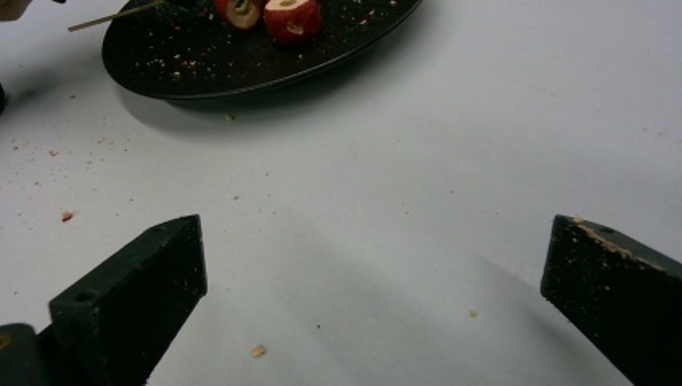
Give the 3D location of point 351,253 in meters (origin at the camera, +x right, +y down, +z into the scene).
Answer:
(0.004, 0.022, 0.127)

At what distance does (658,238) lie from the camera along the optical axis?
11.0cm

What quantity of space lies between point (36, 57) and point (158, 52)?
0.146 m

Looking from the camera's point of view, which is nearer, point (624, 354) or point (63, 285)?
point (624, 354)

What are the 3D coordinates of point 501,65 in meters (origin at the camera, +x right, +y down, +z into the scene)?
(0.079, -0.063, 0.171)

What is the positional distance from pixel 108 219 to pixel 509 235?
0.168 metres

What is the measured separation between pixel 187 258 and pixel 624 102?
17.4 cm

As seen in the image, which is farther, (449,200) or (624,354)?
(449,200)

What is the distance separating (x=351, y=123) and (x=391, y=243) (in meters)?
0.067

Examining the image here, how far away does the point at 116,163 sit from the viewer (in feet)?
0.593

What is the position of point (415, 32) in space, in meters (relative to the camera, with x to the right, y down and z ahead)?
(0.044, -0.092, 0.201)

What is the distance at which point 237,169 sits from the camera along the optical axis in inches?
6.37

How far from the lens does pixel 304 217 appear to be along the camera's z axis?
5.49 inches

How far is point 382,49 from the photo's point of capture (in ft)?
0.647

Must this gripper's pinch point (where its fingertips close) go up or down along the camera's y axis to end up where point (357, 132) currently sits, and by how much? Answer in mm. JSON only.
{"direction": "up", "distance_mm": 34}

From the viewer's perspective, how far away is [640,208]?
11.7 centimetres

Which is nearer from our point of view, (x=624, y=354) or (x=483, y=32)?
(x=624, y=354)

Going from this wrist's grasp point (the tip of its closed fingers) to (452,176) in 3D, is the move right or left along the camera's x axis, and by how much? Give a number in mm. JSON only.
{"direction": "right", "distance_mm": 36}

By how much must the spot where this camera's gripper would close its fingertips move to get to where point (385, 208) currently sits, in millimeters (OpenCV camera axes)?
(9, -1, 23)

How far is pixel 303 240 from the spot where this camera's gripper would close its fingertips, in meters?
0.033

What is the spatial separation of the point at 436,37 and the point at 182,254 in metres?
0.178

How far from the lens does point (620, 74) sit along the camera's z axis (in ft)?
0.505

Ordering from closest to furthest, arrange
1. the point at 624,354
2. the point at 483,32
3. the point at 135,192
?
the point at 624,354 → the point at 135,192 → the point at 483,32

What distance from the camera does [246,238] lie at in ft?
0.455

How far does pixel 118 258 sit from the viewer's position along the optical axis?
2.62 inches

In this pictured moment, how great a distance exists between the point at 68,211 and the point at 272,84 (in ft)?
0.379

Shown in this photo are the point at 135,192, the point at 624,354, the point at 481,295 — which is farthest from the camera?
the point at 135,192
